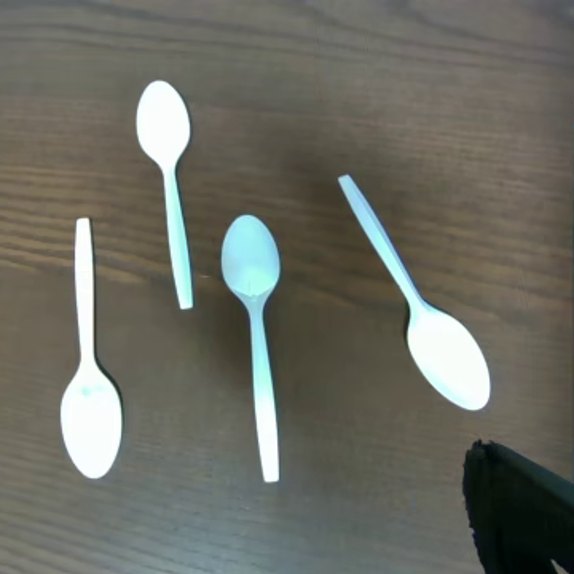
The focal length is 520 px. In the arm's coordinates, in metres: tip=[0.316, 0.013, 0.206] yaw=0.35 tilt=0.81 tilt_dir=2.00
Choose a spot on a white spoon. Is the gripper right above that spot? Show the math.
White spoon: at (90, 407)
Spot straight below the gripper: (242, 475)
Error right in the picture ≈ -0.093 m
Error up in the picture ≈ 0.039 m
Picture right, in the arm's axes = (cos(yaw), sin(yaw)) = (cos(0.35), sin(0.35)) = (0.939, 0.343)
Picture up, in the arm's axes = (-sin(yaw), cos(yaw)) = (-0.343, 0.939)
Move = error right · picture right + error up · picture up = -0.093 · (0.939, 0.343) + 0.039 · (-0.343, 0.939) = (-0.101, 0.005) m
Target = tip + move = (0.316, 0.013) + (-0.101, 0.005) = (0.215, 0.018) m
Distance to move = √((-0.101)² + 0.005²) = 0.101 m
Lined up (within 0.02 m)? 0.101 ≥ 0.02, so no
